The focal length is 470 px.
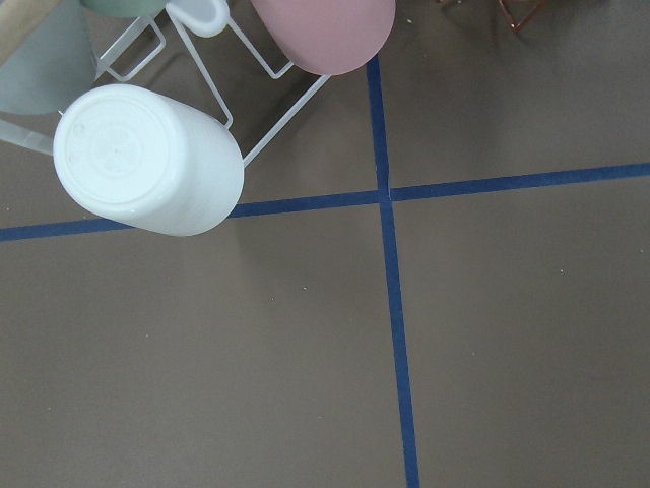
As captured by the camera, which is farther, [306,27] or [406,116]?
[406,116]

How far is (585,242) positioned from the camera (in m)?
0.351

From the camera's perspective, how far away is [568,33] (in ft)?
1.140

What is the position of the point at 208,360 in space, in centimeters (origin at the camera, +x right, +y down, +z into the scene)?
(-8.9, 8.7, 36.2)

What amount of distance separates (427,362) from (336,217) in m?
0.129

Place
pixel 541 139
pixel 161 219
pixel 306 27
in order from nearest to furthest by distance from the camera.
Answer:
1. pixel 161 219
2. pixel 306 27
3. pixel 541 139

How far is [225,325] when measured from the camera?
0.361m

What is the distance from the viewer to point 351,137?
35.4cm

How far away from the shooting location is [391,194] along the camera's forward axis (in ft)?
1.163

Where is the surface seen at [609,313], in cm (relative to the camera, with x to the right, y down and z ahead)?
(21.2, 5.0, 35.2)

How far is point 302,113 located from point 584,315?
10.23 inches

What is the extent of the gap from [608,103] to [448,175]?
0.129m

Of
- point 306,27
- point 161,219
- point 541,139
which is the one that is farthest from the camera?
point 541,139

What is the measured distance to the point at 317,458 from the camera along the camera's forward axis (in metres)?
0.362

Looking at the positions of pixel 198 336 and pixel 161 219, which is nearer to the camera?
pixel 161 219

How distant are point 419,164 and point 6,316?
339 millimetres

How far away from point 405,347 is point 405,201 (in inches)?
4.32

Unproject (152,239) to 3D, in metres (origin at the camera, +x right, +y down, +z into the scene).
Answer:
(-0.132, -0.006, 0.361)

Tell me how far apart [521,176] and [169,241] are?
0.884 ft

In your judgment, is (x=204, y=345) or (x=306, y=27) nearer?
(x=306, y=27)

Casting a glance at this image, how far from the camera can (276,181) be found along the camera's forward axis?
0.357 metres

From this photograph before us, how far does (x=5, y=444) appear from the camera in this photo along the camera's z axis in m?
0.369

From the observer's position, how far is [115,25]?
1.171 ft
